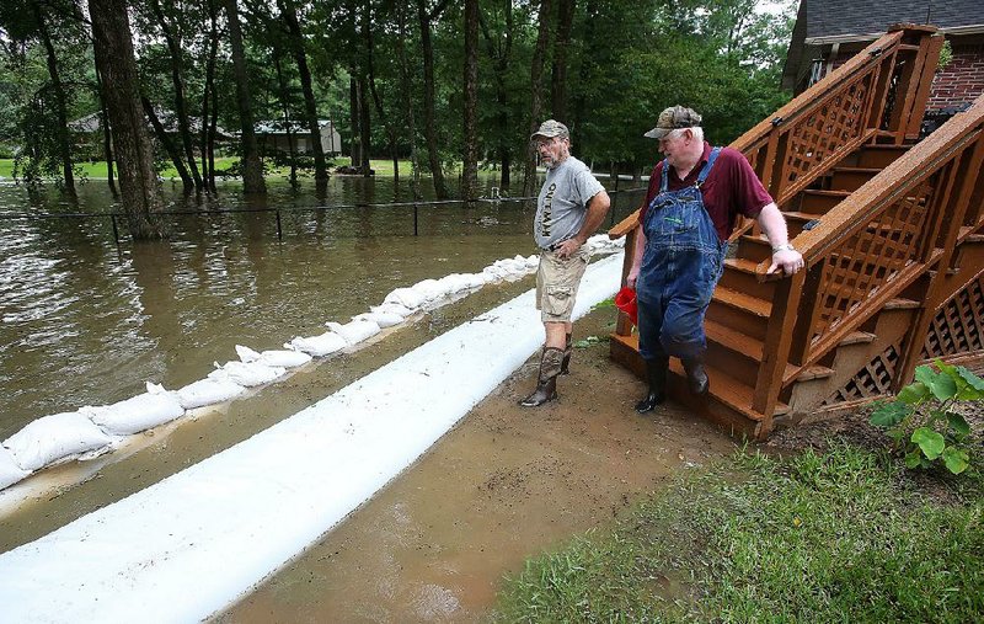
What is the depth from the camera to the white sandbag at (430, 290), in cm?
595.3
